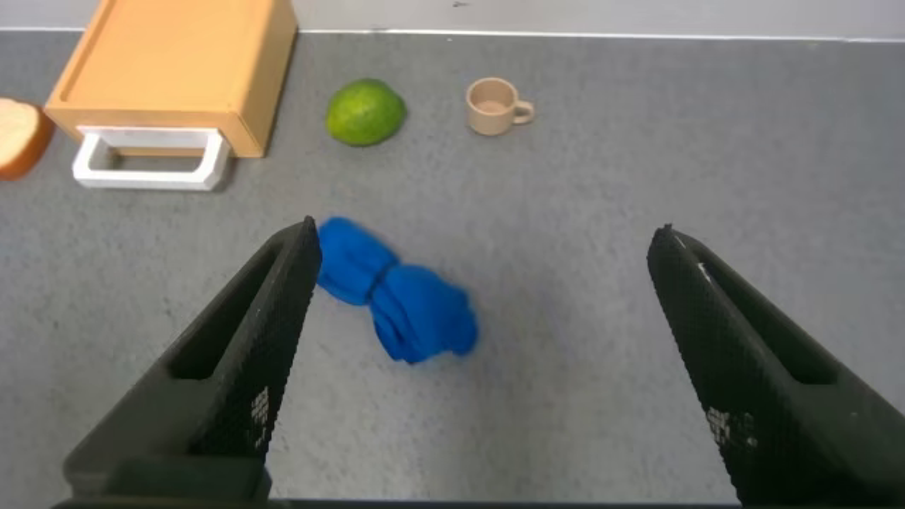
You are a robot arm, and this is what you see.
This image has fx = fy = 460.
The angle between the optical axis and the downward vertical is 25°.
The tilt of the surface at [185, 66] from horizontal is 1°.
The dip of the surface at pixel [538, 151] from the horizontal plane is 0°.
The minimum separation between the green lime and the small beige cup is 6.6cm.
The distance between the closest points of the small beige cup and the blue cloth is 17.8cm.
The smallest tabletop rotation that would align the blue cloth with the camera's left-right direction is 34°.
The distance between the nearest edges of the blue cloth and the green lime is 10.9cm.
